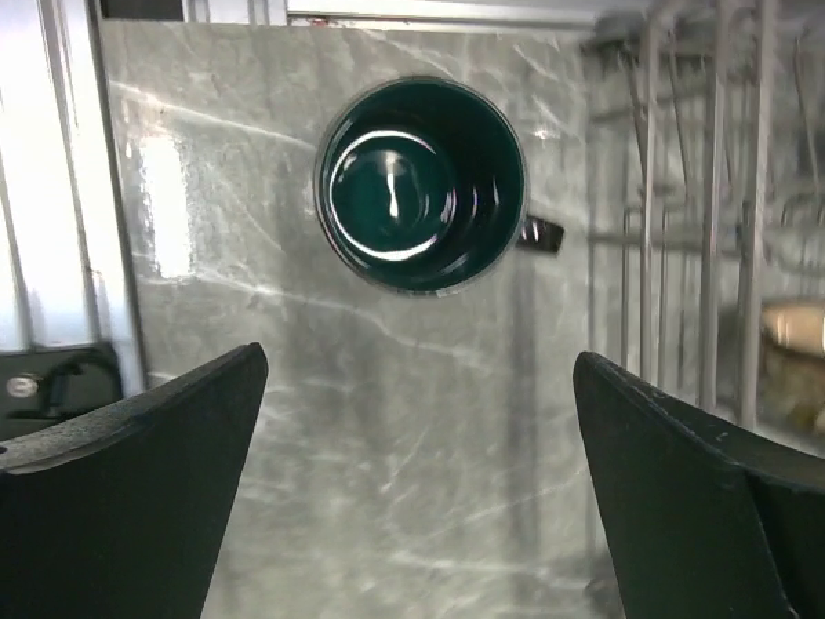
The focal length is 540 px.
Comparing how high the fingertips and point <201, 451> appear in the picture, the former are higher.
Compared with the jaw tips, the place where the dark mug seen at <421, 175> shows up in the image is higher.
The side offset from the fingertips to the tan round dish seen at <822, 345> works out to 20.9 centimeters to the right.
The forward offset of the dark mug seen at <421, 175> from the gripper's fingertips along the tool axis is 16.0 centimeters.
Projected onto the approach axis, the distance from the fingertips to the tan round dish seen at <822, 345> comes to 8.3 centimeters.
